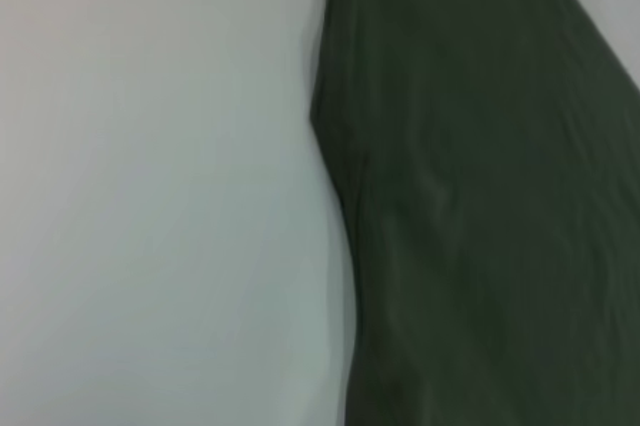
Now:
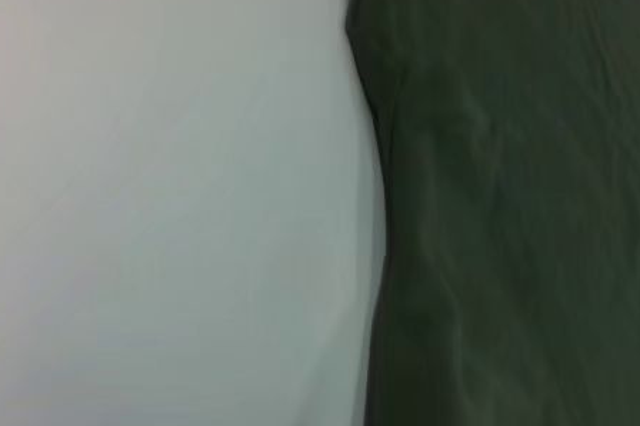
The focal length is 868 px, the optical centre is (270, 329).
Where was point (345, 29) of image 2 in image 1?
[310, 120]
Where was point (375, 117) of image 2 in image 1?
[341, 201]
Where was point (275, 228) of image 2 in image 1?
[250, 316]
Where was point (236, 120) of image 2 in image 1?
[210, 221]
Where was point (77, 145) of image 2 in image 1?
[67, 262]
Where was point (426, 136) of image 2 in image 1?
[390, 214]
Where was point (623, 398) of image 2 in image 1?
out of view
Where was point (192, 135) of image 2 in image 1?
[170, 239]
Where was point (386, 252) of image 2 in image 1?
[356, 326]
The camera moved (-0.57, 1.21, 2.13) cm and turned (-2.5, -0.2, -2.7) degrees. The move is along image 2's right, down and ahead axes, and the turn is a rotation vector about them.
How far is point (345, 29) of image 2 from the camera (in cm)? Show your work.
Same point in image 1: (310, 120)
Lens distortion: small
Without the rotation = (310, 120) rotated by (2.5, 0.2, 2.7) degrees = (324, 82)
Parallax in y = 82 − 29 = 53 px
Pixels from centre = 82 − 329 = -247 px
Depth = (focal length × move down − pixels from centre × move ahead) / parallax = (868 × 1.21 − (-247) × 2.13) / 53 = (1050.28 − (-526.11)) / 53 = 1576.39 / 53 = 29.7 cm
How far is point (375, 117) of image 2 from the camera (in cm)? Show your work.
Same point in image 1: (341, 201)
Lens distortion: small
Without the rotation = (341, 201) rotated by (2.5, 0.2, 2.7) degrees = (351, 166)
Parallax in y = 166 − 117 = 49 px
Pixels from centre = 166 − 329 = -163 px
Depth = (focal length × move down − pixels from centre × move ahead) / parallax = (868 × 1.21 − (-163) × 2.13) / 49 = (1050.28 − (-347.19)) / 49 = 1397.47 / 49 = 28.5 cm
